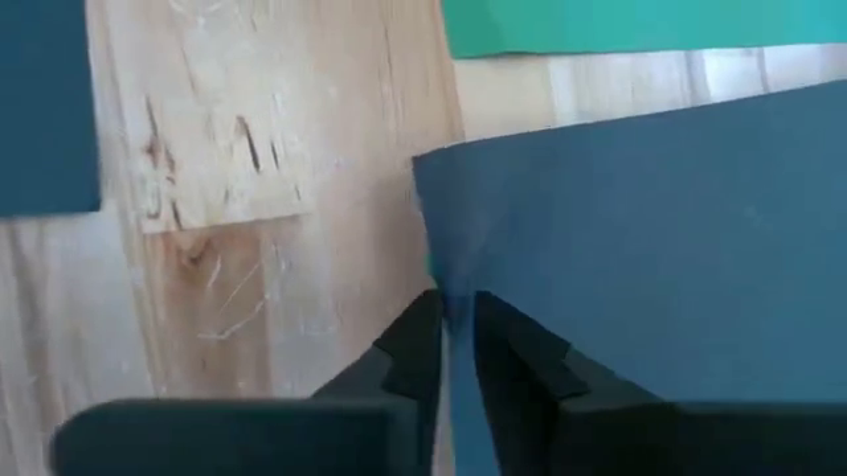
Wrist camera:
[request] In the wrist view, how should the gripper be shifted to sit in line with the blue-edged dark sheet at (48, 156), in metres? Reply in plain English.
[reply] Roughly 0.097 meters to the left and 0.039 meters up.
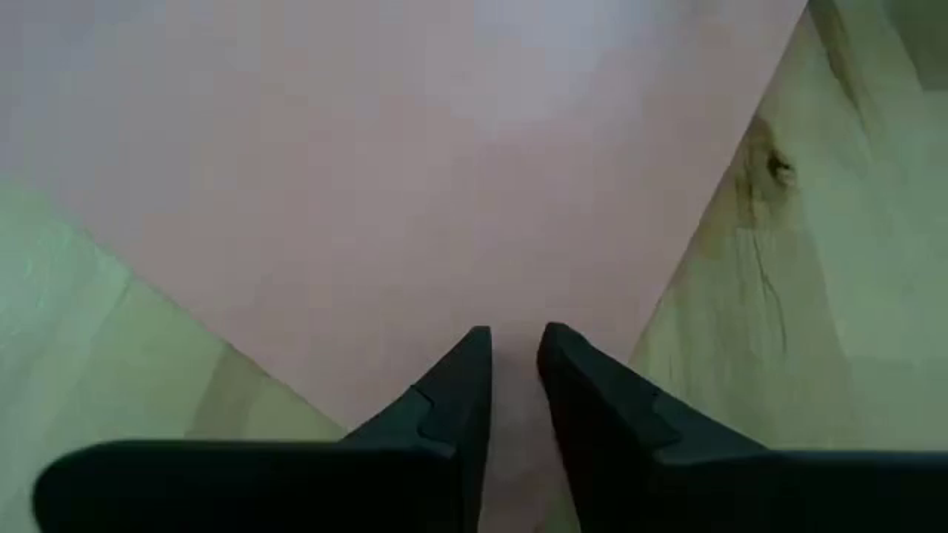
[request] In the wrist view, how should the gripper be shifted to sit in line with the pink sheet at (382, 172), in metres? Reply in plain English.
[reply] Roughly 0.034 meters to the left and 0.038 meters up.
